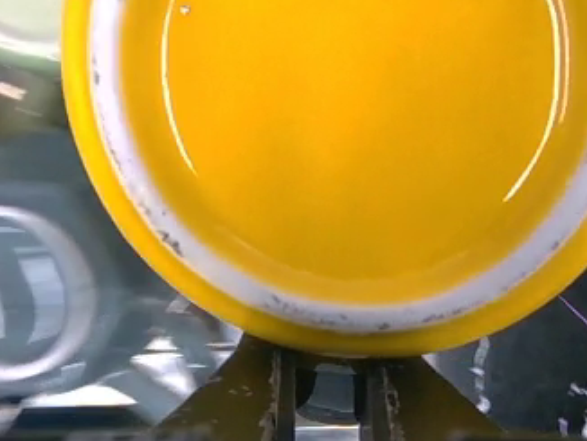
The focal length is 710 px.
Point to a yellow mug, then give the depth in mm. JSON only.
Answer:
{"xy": [362, 53], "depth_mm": 89}

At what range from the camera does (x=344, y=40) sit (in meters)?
0.09

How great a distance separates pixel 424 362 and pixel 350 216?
0.03 m

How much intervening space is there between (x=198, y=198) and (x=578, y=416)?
0.26 m

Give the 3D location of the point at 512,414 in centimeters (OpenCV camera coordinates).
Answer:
(9.4, 8.4, 29.7)

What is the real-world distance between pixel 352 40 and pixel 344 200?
0.80 inches

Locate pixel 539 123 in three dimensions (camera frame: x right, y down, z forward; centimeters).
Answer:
(3.1, -1.2, 8.7)

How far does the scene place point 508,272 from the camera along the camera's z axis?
0.287 ft

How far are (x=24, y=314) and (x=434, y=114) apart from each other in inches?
5.23

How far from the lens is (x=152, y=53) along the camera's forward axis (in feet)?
0.30

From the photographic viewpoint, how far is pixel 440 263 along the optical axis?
0.09m

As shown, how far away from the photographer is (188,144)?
9.4 cm

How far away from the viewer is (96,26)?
8.9 centimetres

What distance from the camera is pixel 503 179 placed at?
0.09m

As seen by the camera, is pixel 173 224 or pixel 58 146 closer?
pixel 173 224

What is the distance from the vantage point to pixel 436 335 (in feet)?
0.30

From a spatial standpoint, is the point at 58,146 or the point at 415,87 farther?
the point at 58,146

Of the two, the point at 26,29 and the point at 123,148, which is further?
the point at 26,29
